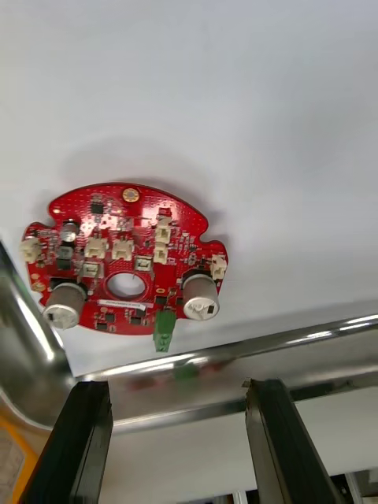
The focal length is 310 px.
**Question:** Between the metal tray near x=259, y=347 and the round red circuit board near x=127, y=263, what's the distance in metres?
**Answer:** 0.090 m

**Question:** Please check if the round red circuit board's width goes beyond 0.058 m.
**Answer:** yep

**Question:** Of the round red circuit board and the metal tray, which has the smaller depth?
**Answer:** the round red circuit board

